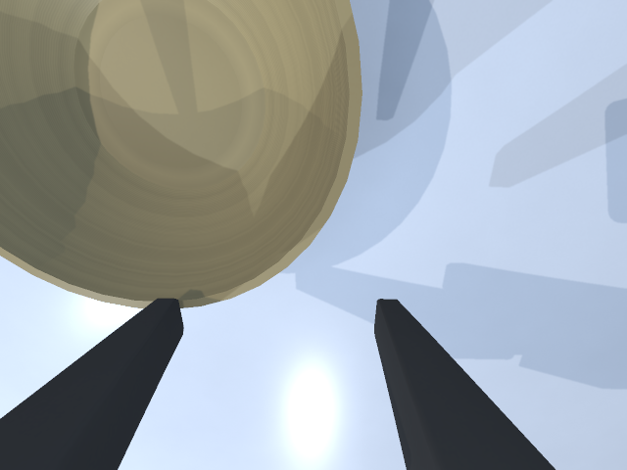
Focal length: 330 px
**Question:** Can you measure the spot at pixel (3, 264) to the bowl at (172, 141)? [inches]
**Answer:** about 4.1in

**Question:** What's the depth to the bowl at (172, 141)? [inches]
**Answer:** about 4.6in

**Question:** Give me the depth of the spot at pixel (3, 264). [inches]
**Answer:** about 5.8in

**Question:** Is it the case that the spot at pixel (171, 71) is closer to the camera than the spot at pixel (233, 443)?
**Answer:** yes

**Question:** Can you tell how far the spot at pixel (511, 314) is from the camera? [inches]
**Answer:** about 6.0in

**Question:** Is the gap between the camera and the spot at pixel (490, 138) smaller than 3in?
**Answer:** no

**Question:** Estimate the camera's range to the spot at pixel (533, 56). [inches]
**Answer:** about 4.2in

